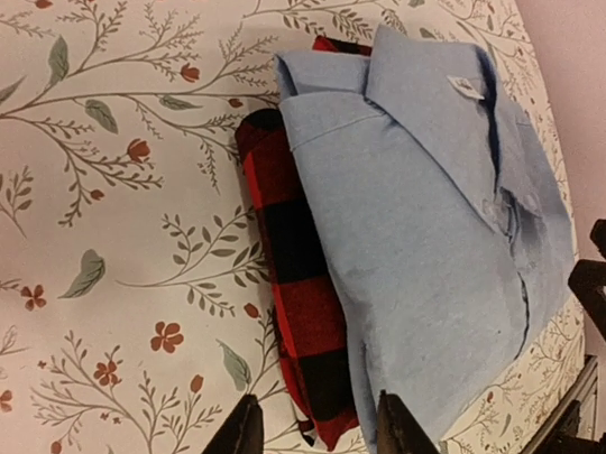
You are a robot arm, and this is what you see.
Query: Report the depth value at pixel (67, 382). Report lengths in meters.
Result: Depth: 0.148 meters.
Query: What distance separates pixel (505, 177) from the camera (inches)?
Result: 8.2 inches or so.
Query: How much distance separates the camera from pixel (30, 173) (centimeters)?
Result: That's 14.8 centimeters.
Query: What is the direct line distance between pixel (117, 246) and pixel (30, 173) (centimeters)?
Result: My estimate is 5.6 centimeters.
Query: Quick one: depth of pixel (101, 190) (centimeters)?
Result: 16.7 centimeters from the camera.
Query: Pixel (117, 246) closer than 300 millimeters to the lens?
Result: yes
